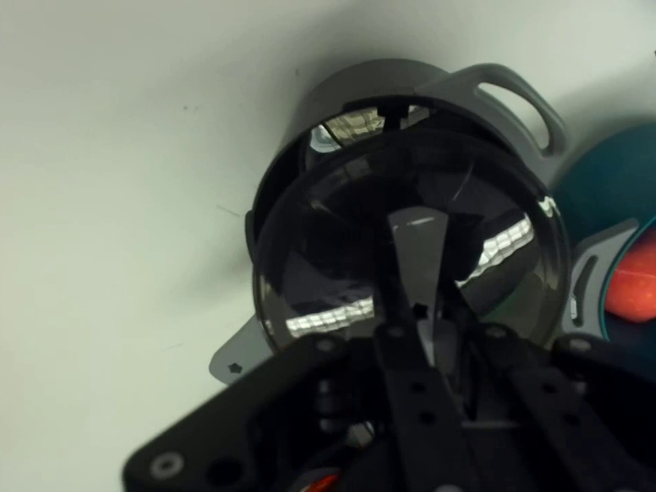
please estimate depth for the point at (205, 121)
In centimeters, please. 26.2
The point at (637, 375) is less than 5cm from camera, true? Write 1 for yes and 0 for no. 0
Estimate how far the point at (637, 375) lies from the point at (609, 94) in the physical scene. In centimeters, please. 20.1
